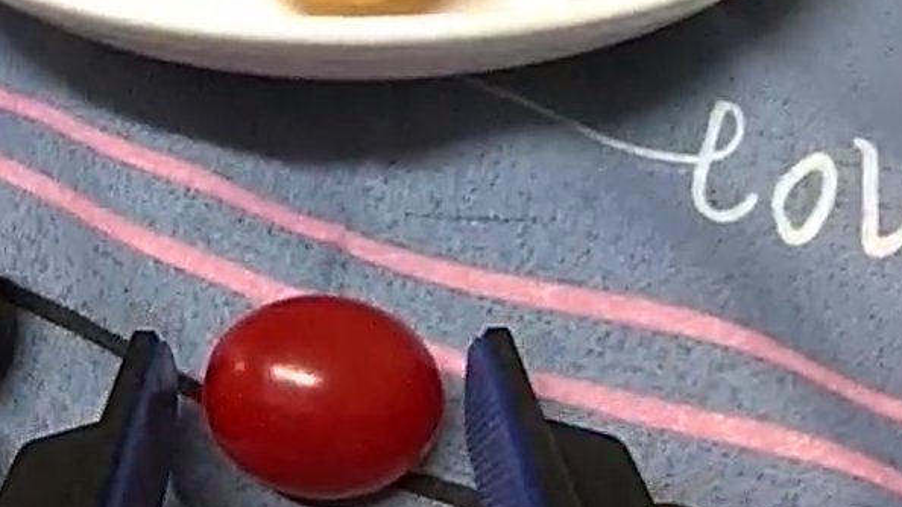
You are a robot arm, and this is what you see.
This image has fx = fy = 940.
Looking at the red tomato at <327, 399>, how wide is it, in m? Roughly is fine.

0.03 m

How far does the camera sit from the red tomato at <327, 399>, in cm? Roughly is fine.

11 cm

